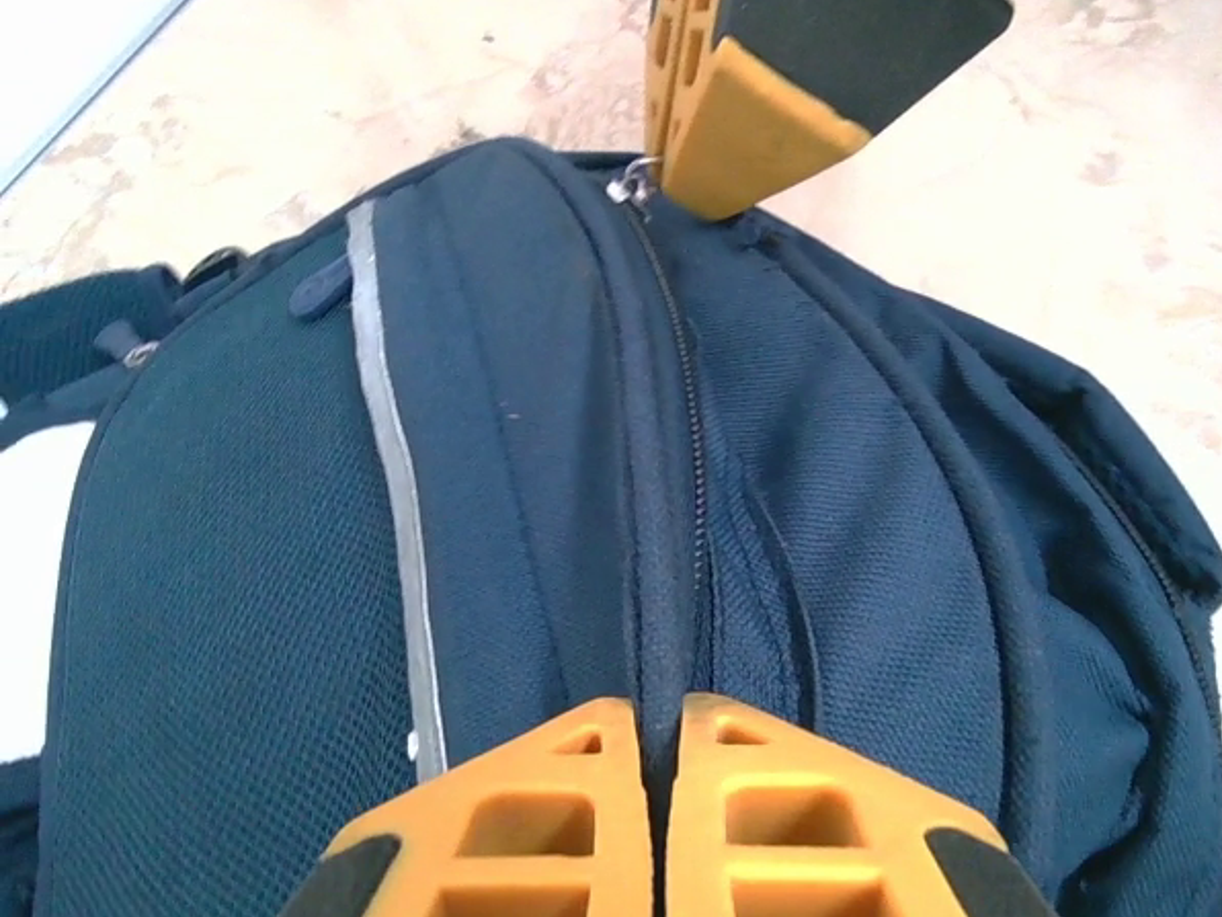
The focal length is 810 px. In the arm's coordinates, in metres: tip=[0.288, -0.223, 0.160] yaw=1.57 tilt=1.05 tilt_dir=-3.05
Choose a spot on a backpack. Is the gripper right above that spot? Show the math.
Backpack: at (513, 448)
Going straight down, the gripper lands at: (760, 883)
Error right in the picture ≈ -0.028 m
Error up in the picture ≈ 0.054 m
Picture right, in the arm's axes = (cos(yaw), sin(yaw)) = (cos(1.57), sin(1.57)) = (0.001, 1.000)
Picture up, in the arm's axes = (-sin(yaw), cos(yaw)) = (-1.000, 0.001)
Move = error right · picture right + error up · picture up = -0.028 · (0.001, 1.000) + 0.054 · (-1.000, 0.001) = (-0.054, -0.028) m
Goal = tip + move = (0.288, -0.223) + (-0.054, -0.028) = (0.234, -0.251) m
Length of the move = √((-0.054)² + (-0.028)²) = 0.061 m
Lined up (within 0.02 m)? 0.061 ≥ 0.02, so no
